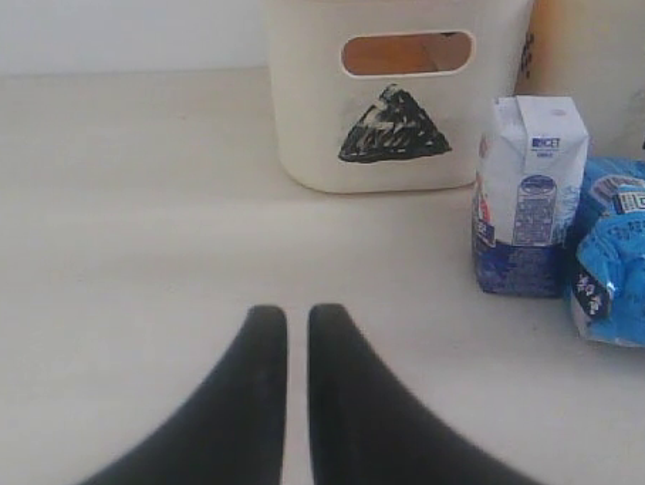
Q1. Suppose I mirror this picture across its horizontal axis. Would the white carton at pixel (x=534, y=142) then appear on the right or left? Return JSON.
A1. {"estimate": "right"}

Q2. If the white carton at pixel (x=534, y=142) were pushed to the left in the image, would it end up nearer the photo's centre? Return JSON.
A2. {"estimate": "yes"}

